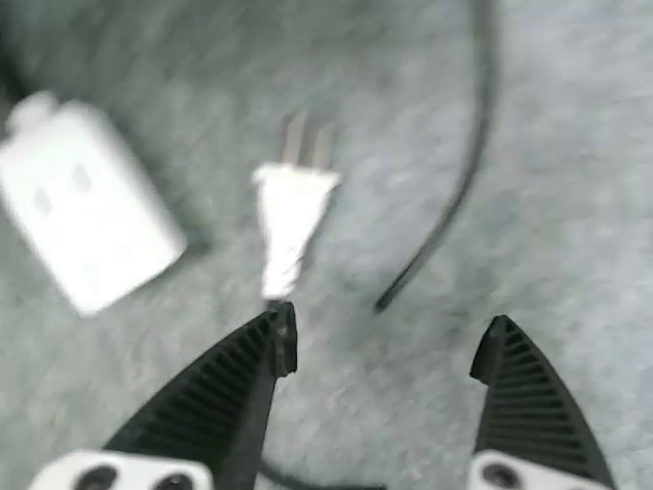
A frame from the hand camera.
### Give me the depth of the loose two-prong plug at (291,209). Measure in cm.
Approximately 15.3 cm.

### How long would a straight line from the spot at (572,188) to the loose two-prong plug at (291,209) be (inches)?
About 4.0 in, straight-line.

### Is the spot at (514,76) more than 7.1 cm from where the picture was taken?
Yes.

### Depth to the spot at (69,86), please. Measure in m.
Maybe 0.133 m.

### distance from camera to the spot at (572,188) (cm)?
That's 16.7 cm.

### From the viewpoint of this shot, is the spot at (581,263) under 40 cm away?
Yes.

